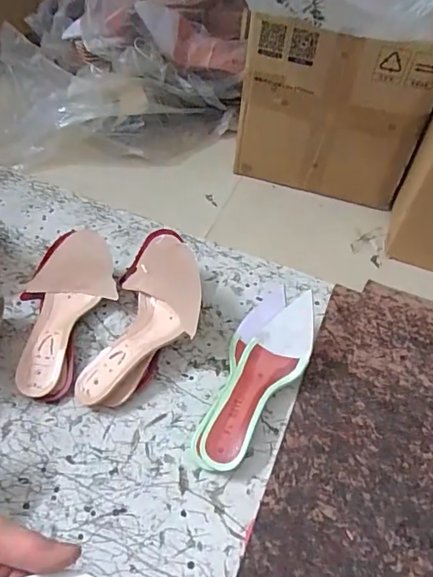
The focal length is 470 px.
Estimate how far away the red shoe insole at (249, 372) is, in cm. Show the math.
Edges: (313, 298), (198, 462)
Actual size ≈ 24.8 cm
Apparent size = √((313 - 198)² + (462 - 298)²) = 200 px
Distance = focal length × actual size / apparent size = 470 × 24.8 / 200 = 58.3 cm
